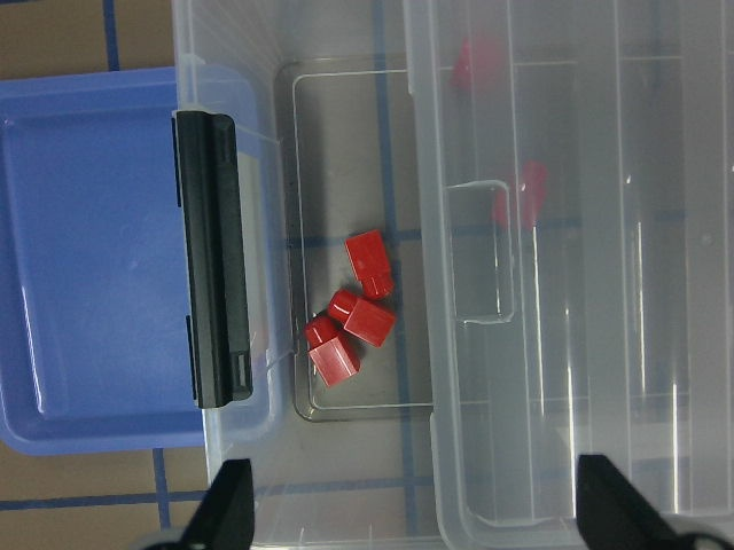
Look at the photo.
Prompt: In terms of distance to the camera, which is greater: pixel (x=48, y=17) or pixel (x=198, y=190)? Answer in a sentence.
Response: As for pixel (x=48, y=17) and pixel (x=198, y=190), the farther away is pixel (x=48, y=17).

Prompt: What is the true 3D distance from pixel (x=189, y=512) to pixel (x=198, y=190)? Answer in a sentence.
Response: The distance of pixel (x=189, y=512) from pixel (x=198, y=190) is about 353 millimeters.

Prompt: Let me know the depth of pixel (x=60, y=495). Answer in a sentence.
Response: From the look of it, pixel (x=60, y=495) is 502 millimeters from the camera.

Prompt: Let me know the depth of pixel (x=189, y=512). Answer in a sentence.
Response: Seen from the camera, pixel (x=189, y=512) lies at a depth of 503 millimeters.

